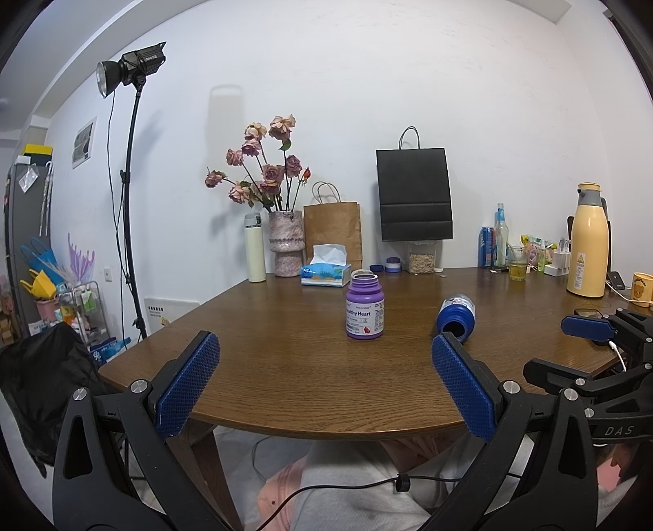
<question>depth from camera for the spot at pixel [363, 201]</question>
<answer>around 927 mm</answer>
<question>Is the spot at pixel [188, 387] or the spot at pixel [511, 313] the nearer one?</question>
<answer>the spot at pixel [188, 387]</answer>
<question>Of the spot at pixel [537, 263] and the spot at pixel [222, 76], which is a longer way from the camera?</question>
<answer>the spot at pixel [222, 76]</answer>
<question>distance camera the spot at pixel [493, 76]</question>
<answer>around 747 mm</answer>
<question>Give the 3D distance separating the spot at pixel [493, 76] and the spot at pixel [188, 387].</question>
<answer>around 1419 mm</answer>
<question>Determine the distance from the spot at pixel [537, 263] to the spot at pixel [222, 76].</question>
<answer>around 1632 mm</answer>
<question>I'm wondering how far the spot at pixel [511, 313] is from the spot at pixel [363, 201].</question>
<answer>around 659 mm</answer>
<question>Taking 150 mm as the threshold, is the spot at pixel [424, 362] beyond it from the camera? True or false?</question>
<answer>true</answer>
